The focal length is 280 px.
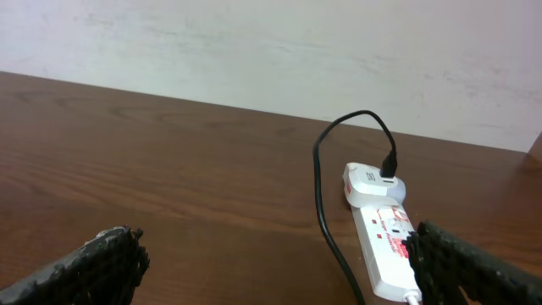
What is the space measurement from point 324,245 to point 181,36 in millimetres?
478

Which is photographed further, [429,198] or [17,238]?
[429,198]

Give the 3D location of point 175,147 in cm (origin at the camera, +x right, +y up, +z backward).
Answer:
(-15.3, 0.6, -45.4)

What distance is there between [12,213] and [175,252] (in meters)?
0.190

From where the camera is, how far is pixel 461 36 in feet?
1.734

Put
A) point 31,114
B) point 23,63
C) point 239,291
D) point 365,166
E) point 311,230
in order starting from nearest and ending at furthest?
point 239,291 → point 311,230 → point 365,166 → point 31,114 → point 23,63

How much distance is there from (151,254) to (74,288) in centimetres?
23.6

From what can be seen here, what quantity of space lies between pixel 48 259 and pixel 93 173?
139mm

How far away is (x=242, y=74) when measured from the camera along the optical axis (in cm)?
58.4

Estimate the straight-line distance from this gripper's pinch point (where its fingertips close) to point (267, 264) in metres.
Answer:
0.208

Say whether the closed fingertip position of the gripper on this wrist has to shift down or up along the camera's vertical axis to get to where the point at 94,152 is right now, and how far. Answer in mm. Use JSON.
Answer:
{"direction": "up", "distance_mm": 34}

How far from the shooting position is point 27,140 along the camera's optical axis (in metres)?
0.420

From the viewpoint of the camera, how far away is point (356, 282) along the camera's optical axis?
0.276m

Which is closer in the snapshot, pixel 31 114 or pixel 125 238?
pixel 125 238

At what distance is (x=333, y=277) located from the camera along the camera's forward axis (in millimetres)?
283

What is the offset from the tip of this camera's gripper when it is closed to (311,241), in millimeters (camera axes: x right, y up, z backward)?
(50, -70, -225)

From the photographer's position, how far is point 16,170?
1.177ft

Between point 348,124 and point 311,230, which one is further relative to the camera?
point 348,124

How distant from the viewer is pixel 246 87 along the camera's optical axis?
1.962 ft

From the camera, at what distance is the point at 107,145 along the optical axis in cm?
43.5

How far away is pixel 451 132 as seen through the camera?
0.630 meters

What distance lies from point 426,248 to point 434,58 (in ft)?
1.921

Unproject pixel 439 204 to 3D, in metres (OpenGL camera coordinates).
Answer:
(0.259, -0.081, -0.415)

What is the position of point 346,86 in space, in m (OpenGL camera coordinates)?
(0.167, 0.138, -0.587)

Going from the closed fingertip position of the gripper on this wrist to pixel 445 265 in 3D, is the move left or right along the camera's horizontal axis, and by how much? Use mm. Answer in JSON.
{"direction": "right", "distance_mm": 51}

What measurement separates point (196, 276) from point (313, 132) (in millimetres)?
384

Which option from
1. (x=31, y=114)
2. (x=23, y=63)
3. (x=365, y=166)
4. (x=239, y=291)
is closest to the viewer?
(x=239, y=291)
